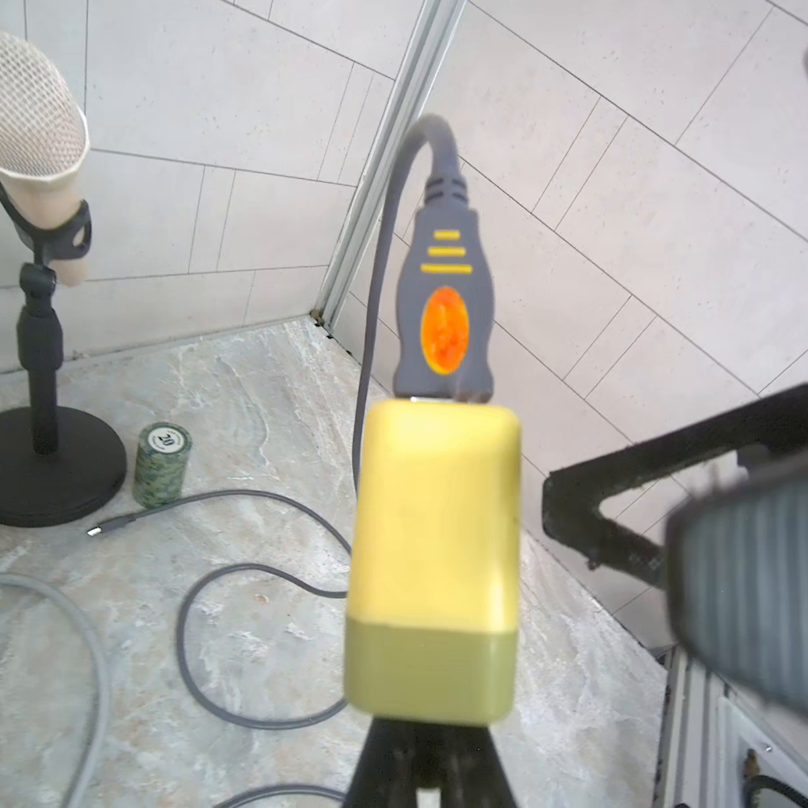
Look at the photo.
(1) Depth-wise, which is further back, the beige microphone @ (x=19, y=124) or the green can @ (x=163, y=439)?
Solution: the green can
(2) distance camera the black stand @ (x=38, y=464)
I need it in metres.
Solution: 0.363m
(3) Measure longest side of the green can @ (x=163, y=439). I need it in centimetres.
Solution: 7.2cm
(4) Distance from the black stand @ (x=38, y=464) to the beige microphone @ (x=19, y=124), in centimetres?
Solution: 27.2cm
